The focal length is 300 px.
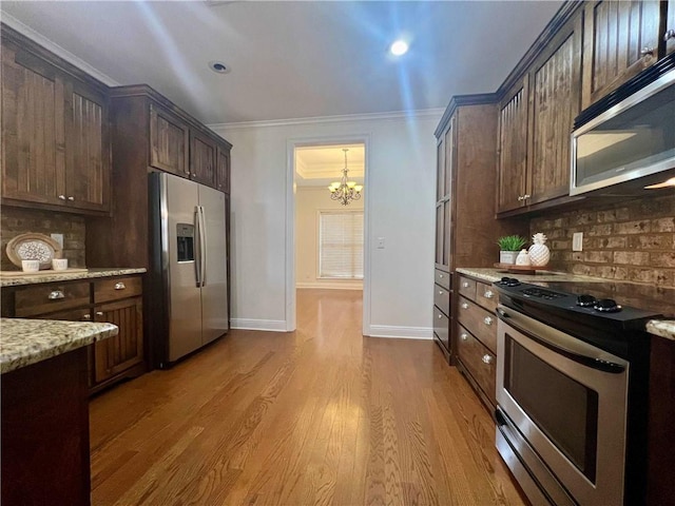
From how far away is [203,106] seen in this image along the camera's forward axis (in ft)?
11.0

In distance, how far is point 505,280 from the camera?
66.1 inches

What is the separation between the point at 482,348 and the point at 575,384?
1.01m

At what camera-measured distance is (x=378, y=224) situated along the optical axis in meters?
3.59

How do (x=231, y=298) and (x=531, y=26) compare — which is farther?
(x=231, y=298)

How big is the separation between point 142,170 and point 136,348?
4.88 ft

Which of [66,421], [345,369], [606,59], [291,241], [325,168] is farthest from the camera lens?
[325,168]

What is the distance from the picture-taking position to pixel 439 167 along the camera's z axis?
324 cm

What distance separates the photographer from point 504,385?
5.21 feet

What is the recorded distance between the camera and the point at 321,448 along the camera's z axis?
1601mm

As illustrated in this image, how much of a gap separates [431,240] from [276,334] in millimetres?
2172

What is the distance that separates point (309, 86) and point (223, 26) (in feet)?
3.12

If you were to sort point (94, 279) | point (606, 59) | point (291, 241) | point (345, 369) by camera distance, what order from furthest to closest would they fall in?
point (291, 241) → point (345, 369) → point (94, 279) → point (606, 59)

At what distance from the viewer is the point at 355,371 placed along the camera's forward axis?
8.43ft

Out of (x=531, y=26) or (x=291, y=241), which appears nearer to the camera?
(x=531, y=26)

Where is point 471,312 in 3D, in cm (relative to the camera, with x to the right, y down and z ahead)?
(102, 45, 227)

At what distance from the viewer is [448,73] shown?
2707 mm

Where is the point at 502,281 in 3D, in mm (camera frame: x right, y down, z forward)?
(924, 162, 1676)

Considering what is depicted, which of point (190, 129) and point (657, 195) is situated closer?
point (657, 195)

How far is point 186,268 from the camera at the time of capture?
9.09ft

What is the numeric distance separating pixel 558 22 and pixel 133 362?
12.3 ft

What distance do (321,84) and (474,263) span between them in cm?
220

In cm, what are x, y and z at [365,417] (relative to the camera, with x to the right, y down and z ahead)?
(18, 104, 188)
